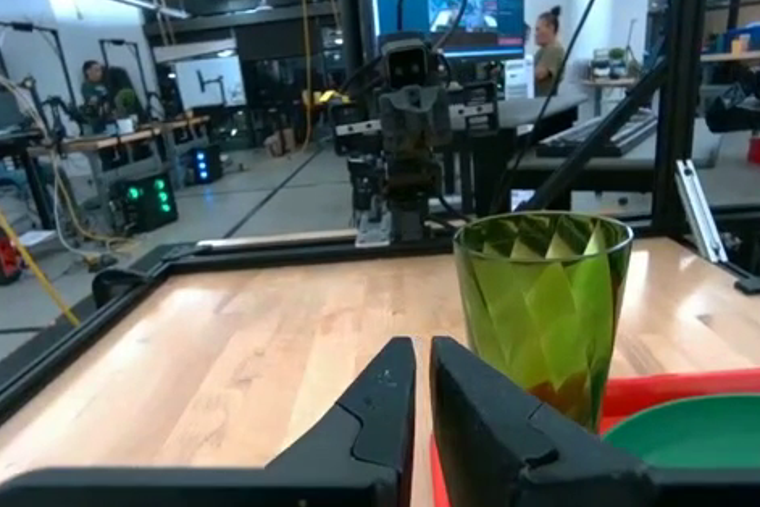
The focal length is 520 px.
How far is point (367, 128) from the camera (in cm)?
56.4
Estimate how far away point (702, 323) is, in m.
0.483
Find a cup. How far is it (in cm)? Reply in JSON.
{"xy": [552, 318], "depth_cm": 24.9}
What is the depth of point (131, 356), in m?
0.546
